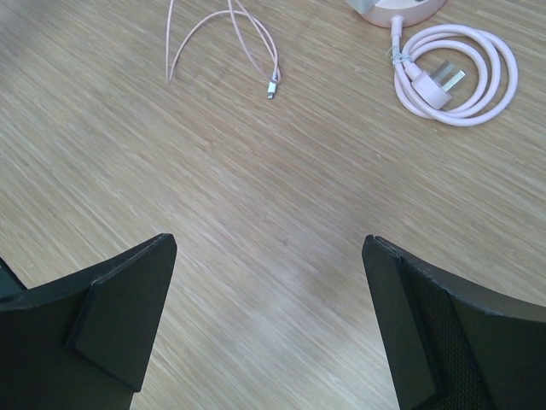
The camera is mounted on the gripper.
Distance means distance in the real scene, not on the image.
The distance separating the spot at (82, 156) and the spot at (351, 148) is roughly 34 centimeters.
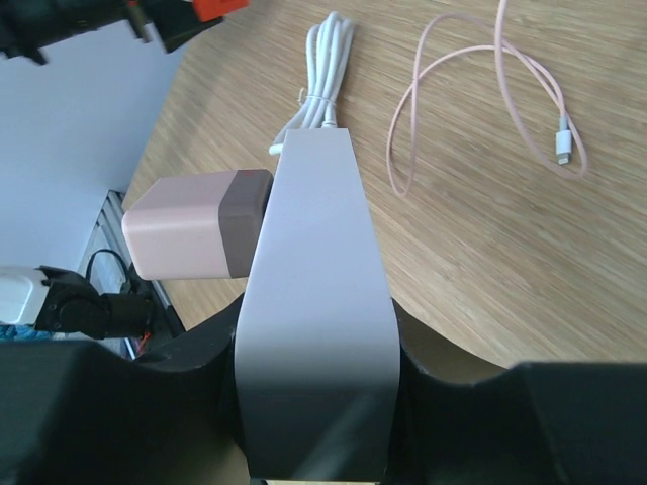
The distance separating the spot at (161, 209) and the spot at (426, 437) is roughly 9 centimeters.
